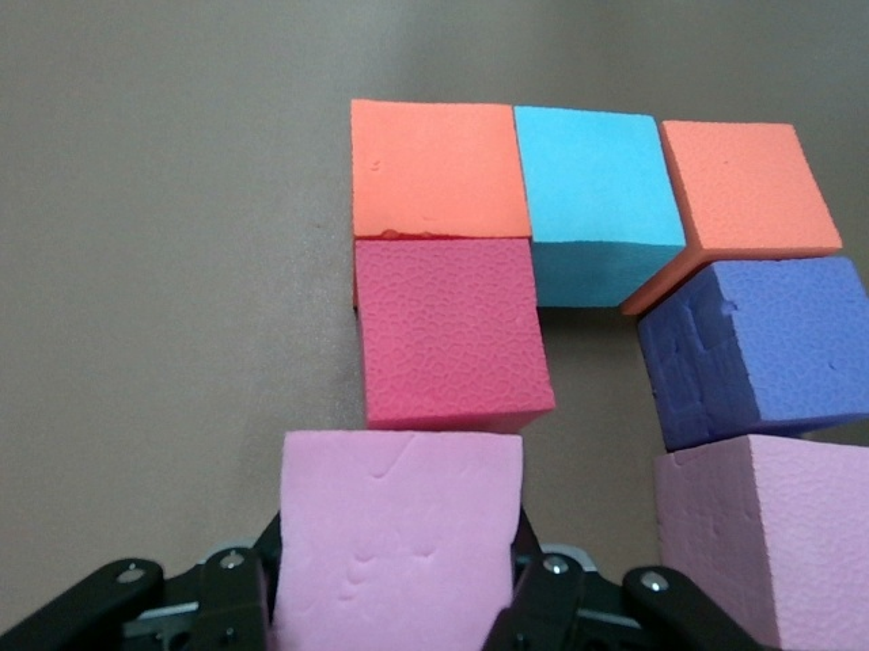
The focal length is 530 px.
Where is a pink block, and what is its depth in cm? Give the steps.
Location: (399, 521)
Opposite edges: (283, 539), (510, 544)
Apparent size = √((510 − 283)² + (544 − 539)²) = 227 px
True size ≈ 5.2 cm
Distance from the camera = focal length × true size / apparent size = 530 × 5.2 / 227 = 12.1 cm
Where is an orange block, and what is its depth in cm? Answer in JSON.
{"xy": [750, 200], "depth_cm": 20.1}
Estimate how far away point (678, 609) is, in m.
0.099
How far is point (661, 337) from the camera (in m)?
0.226
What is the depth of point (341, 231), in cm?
24.2
